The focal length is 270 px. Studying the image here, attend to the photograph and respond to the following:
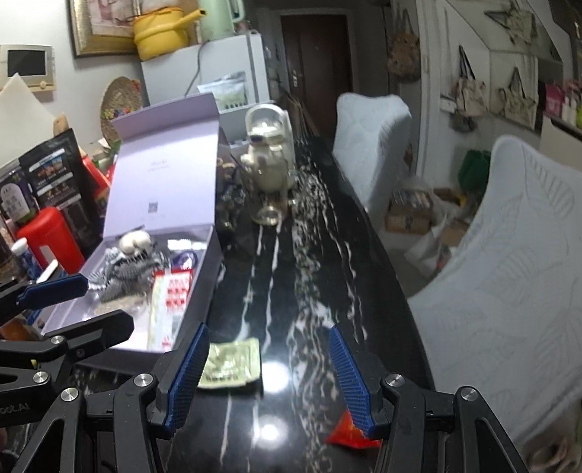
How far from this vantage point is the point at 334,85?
3393mm

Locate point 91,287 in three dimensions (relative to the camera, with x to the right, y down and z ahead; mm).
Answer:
(-291, 70, 305)

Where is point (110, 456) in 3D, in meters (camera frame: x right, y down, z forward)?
(-0.182, 0.225, 0.152)

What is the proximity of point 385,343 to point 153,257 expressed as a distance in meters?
0.339

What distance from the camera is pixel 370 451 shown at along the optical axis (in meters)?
0.173

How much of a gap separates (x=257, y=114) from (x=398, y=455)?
593 mm

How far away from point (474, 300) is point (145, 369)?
1.732 ft

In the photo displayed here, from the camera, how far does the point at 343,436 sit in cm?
17.5

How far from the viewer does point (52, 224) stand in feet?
1.019

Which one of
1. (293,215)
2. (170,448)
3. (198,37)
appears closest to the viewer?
(170,448)

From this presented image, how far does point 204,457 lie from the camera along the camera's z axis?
0.566ft

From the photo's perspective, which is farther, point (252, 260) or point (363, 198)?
point (363, 198)

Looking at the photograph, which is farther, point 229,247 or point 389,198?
point 389,198

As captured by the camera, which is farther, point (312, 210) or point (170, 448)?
point (312, 210)

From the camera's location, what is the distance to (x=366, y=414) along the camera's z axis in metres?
0.065

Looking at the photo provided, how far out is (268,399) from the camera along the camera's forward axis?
0.227 meters

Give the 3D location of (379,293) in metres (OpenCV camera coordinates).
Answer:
(0.120, 0.074, 0.338)

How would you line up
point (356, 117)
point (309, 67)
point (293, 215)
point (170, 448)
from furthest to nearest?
point (309, 67)
point (356, 117)
point (293, 215)
point (170, 448)

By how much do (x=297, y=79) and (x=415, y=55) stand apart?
2.199 m

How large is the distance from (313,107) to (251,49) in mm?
3007

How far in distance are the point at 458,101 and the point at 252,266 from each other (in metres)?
1.916

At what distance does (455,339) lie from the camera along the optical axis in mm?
404

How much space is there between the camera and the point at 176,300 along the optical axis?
30.0 cm
